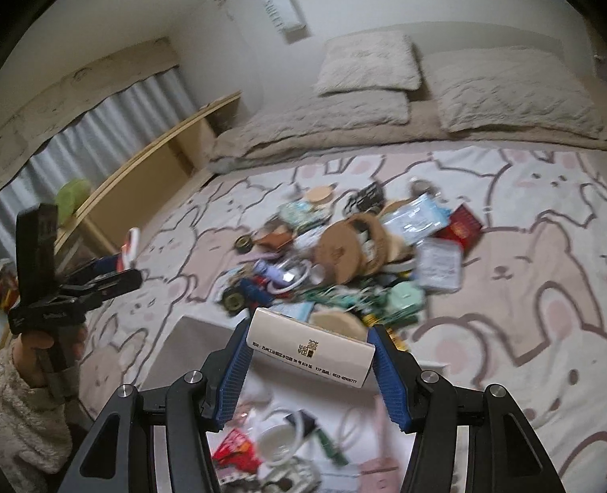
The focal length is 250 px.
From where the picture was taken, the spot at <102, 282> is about 6 in away.
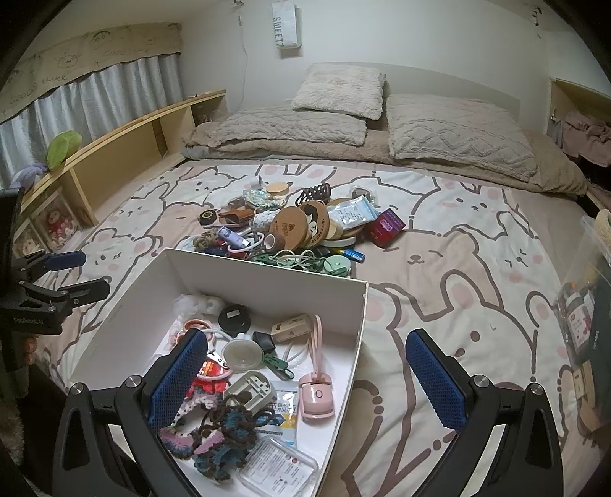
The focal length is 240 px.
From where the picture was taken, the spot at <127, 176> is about 35 in away.
